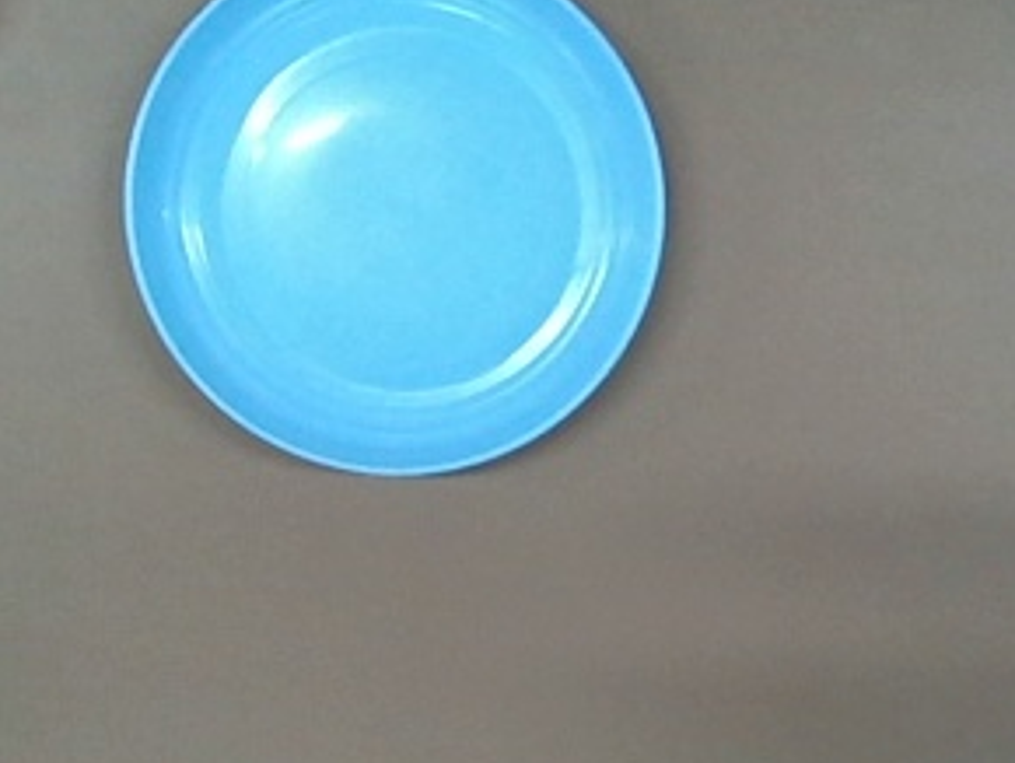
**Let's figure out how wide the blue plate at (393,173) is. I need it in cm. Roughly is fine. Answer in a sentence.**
The span of the blue plate at (393,173) from edge to edge is 20 cm.

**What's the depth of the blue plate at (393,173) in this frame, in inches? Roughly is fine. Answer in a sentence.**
The blue plate at (393,173) is at a depth of 20 in.

